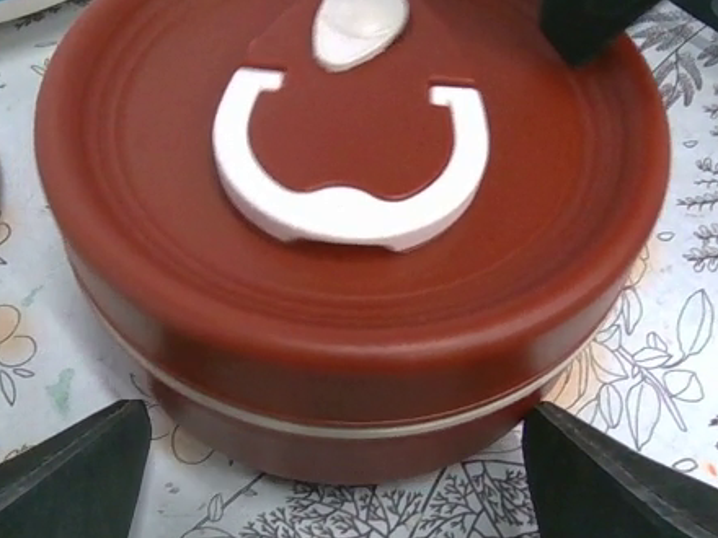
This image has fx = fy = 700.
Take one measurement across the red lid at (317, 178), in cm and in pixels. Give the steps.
Actual span ≈ 10.4 cm
Edges: (43, 178), (666, 178)
Span in pixels = 666 - 43 = 623 px
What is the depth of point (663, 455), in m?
0.16
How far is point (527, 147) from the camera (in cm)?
12.5
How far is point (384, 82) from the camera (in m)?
0.13
